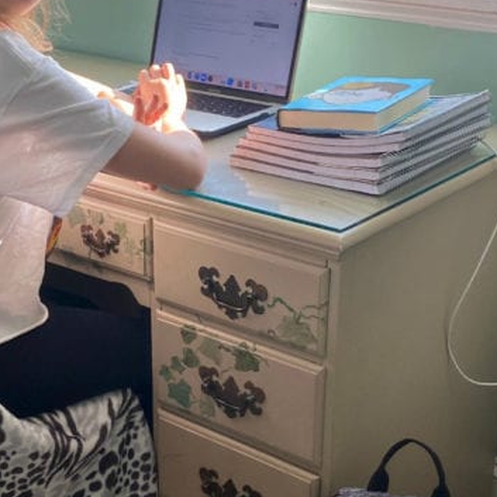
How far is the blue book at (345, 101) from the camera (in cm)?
149.9
